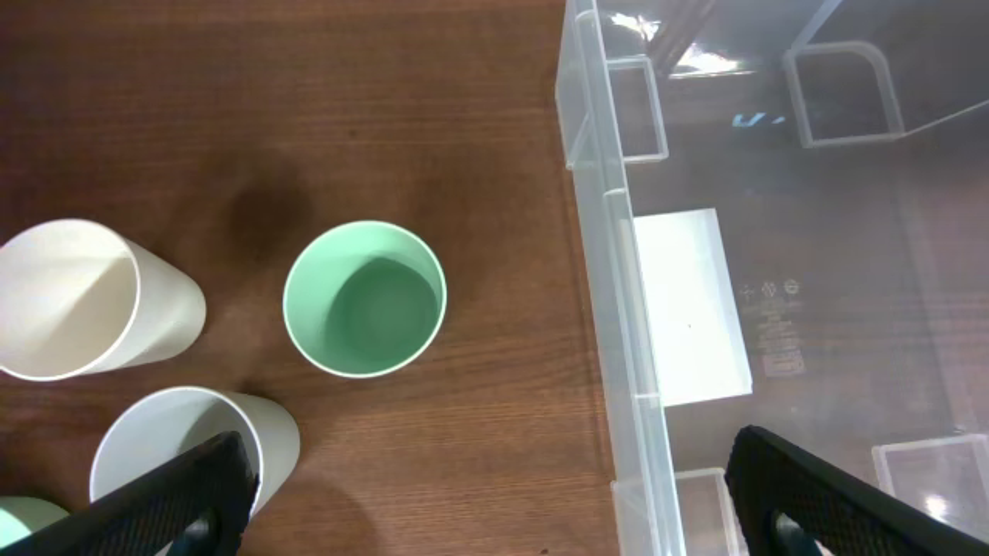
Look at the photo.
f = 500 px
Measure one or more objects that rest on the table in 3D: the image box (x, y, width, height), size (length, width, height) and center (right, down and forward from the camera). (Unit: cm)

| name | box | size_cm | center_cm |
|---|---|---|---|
| green plastic cup | [283, 221, 164, 157] | [7.8, 7.0, 7.9] | [-6.8, 1.7, 28.7] |

